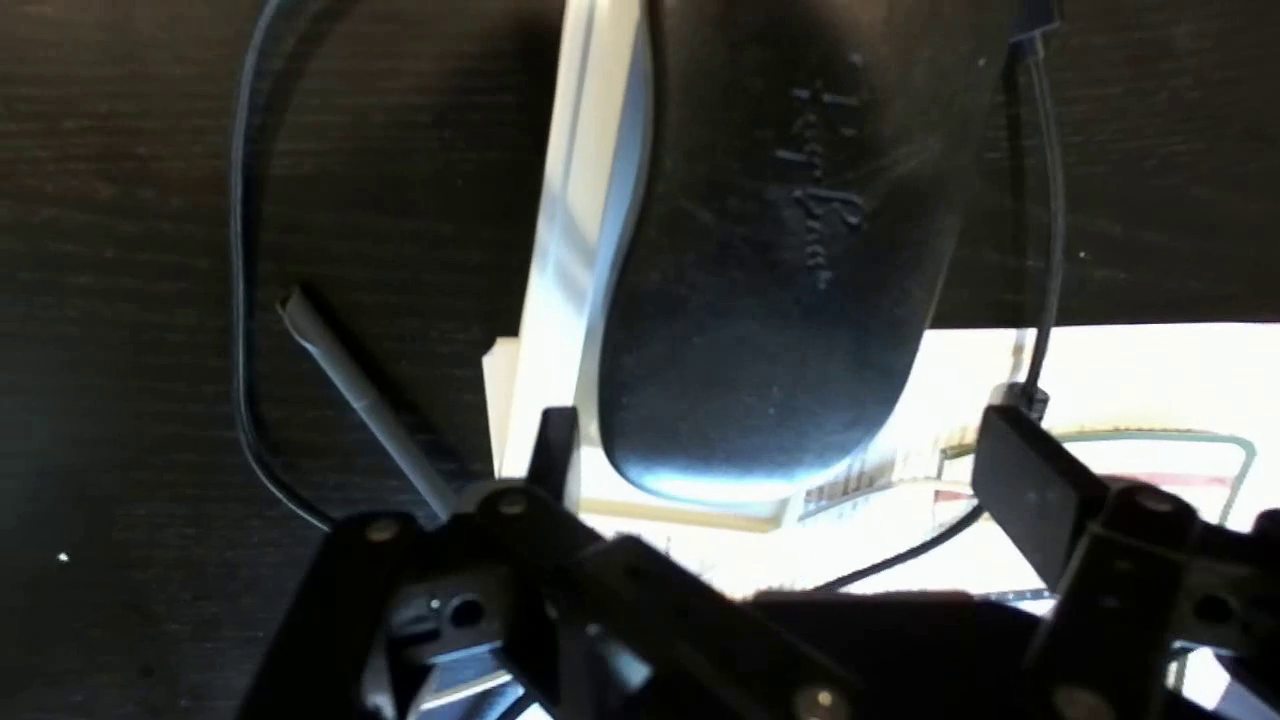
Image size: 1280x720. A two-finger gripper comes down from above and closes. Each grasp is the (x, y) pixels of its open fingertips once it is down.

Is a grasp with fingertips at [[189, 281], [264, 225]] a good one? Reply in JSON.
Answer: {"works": false, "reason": "misses"}

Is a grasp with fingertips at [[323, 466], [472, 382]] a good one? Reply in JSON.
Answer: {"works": true}

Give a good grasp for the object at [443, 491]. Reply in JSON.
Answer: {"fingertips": [[334, 421], [417, 376]]}

